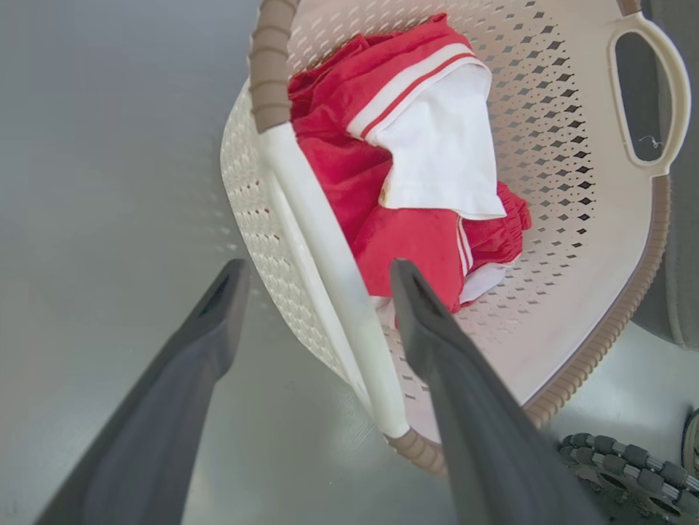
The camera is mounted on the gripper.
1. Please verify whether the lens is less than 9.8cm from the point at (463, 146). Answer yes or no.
No.
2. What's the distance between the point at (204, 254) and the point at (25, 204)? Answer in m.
0.095m
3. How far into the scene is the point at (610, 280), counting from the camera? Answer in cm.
24.4cm.
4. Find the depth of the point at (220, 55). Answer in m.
0.209m from the camera.
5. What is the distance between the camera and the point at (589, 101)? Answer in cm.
Around 25.1cm.
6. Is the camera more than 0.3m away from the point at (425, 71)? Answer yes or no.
No.
